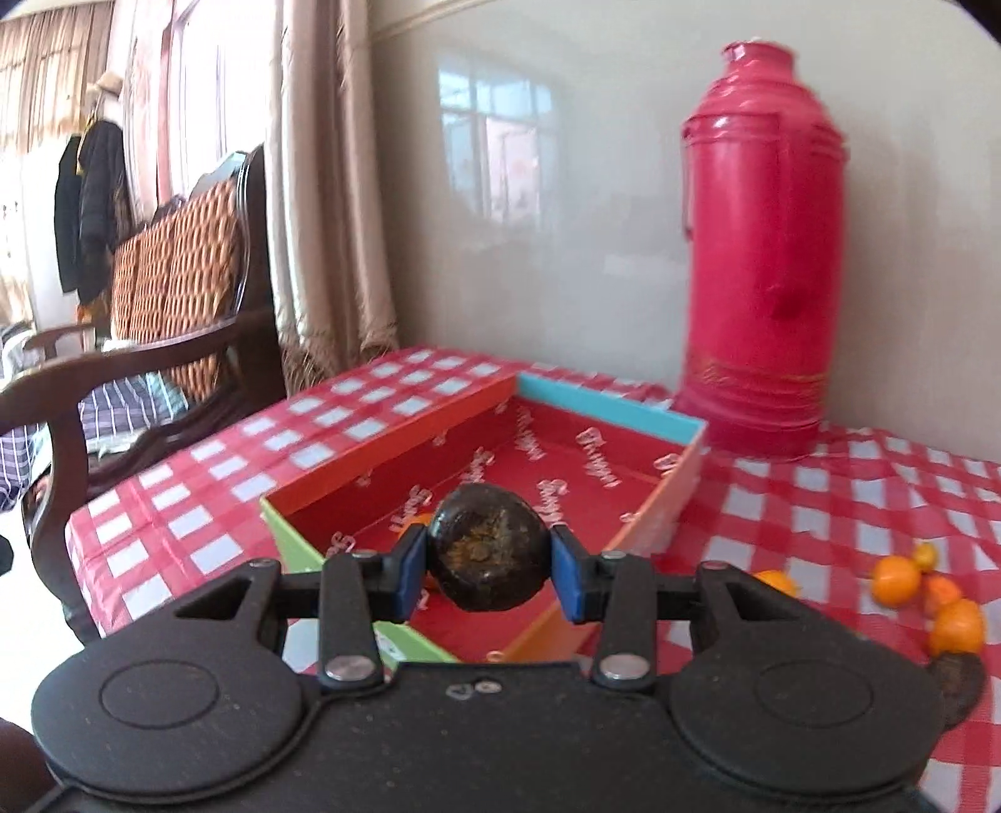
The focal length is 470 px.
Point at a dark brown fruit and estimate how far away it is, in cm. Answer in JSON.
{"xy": [488, 543], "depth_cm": 11.6}
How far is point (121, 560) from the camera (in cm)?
26.3
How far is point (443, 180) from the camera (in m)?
0.61
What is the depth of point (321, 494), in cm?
27.2
